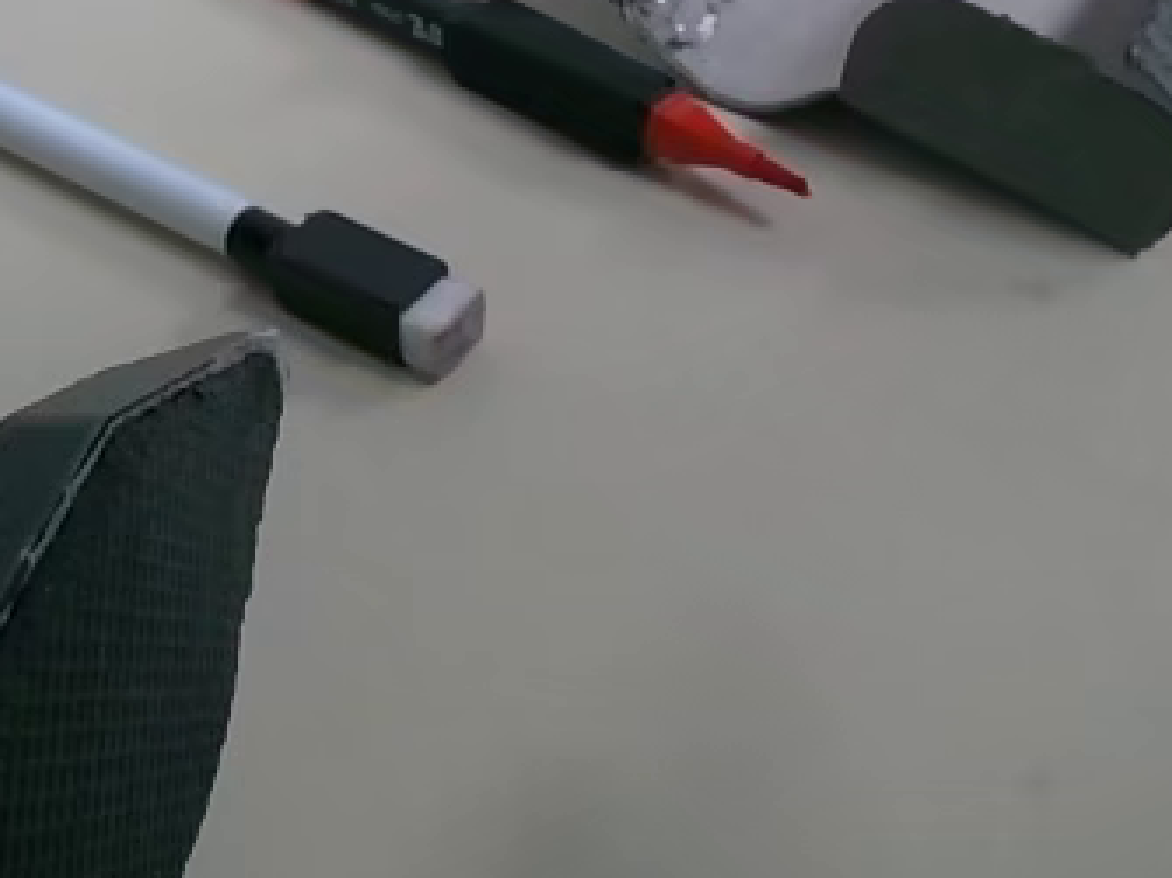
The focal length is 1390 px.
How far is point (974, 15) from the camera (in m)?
0.20
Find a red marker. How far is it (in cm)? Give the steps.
Position in the image: (502, 47)
Endpoints: (481, 93), (523, 5)
Apparent size = sqrt((523 - 481)^2 + (93 - 5)^2) = 98 px
Physical size: about 1.7 cm
Depth = focal length * physical size / apparent size = 1390 * 1.7 / 98 = 24.1 cm
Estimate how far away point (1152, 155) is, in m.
0.20
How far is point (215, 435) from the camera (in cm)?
8.9
